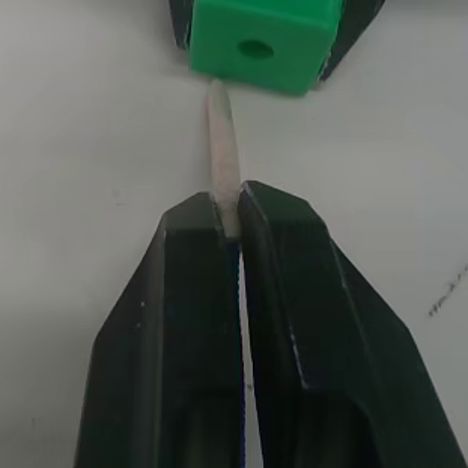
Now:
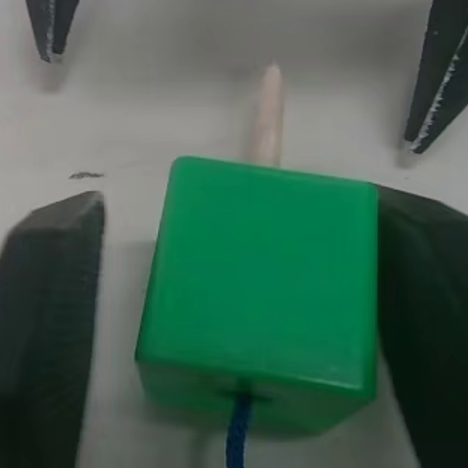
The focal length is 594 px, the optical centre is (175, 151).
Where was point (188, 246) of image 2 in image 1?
out of view
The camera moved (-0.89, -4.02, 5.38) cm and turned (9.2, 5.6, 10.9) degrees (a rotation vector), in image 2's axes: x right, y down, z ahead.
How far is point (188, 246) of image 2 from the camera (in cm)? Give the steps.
Same point in image 1: out of view, so can't triangulate
Depth: about 7.8 cm
